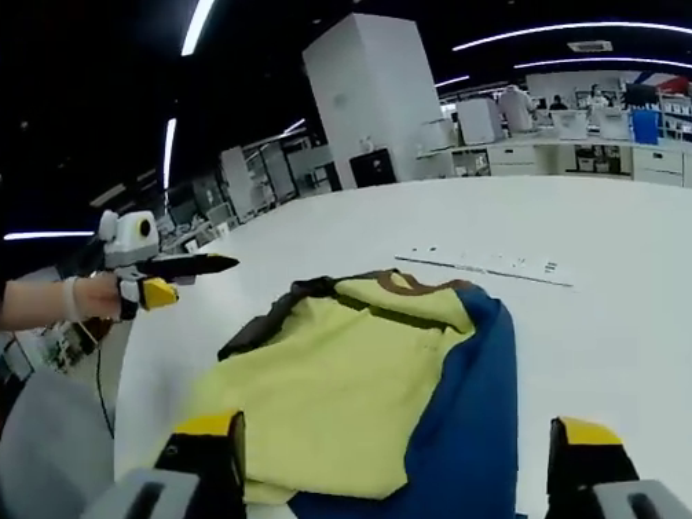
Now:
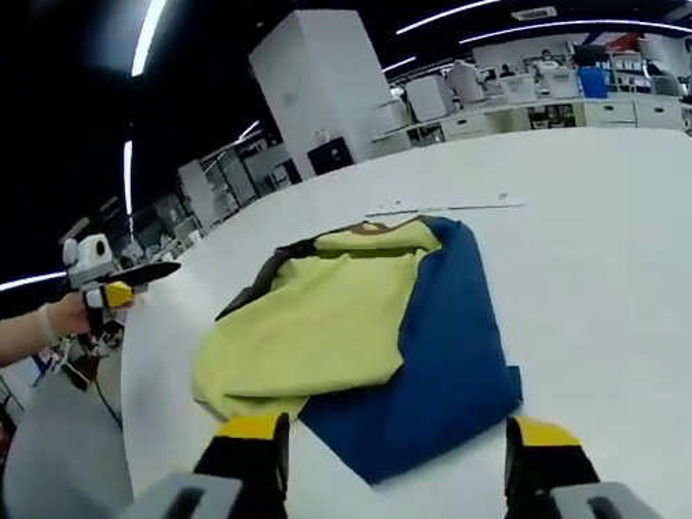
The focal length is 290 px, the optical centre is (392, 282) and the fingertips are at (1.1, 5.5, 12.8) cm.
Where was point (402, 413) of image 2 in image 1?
out of view
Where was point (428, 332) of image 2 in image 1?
[442, 450]
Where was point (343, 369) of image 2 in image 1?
[339, 467]
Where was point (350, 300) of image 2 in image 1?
[362, 371]
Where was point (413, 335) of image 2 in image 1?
[424, 450]
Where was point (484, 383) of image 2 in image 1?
out of view
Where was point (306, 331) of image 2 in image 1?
[308, 401]
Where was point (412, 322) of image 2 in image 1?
[425, 435]
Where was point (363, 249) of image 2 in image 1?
[388, 309]
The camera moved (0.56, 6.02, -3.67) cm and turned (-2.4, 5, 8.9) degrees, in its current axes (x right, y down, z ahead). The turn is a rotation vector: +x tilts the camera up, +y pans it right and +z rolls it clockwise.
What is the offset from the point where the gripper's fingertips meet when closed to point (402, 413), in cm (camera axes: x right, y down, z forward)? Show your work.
Match in image 1: out of view, so can't triangulate
Depth by eye: about 15.2 cm
Right of the camera: about 0.6 cm
Down from the camera: about 7.4 cm
From the fingertips = (right, down, depth) - fingertips = (0.6, 7.4, 15.2) - (1.1, 5.5, 12.8) = (-0.5, 1.9, 2.4) cm
Would closing now pinch that exact spot? no
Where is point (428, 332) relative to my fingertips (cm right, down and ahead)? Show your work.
Match in image 1: (442, 450)
Lens distortion: too large to triangulate
Depth by eye: about 19.8 cm
Right of the camera = (x - centre x) * depth / focal length = (428 - 392) * 19.8 / 290 = 2.5 cm
Down from the camera = (y - centre y) * depth / focal length = (332 - 282) * 19.8 / 290 = 3.4 cm
From the fingertips = (right, down, depth) - fingertips = (2.5, 3.4, 19.8) - (1.1, 5.5, 12.8) = (1.4, -2.1, 7.0) cm
Would closing now pinch that exact spot? no
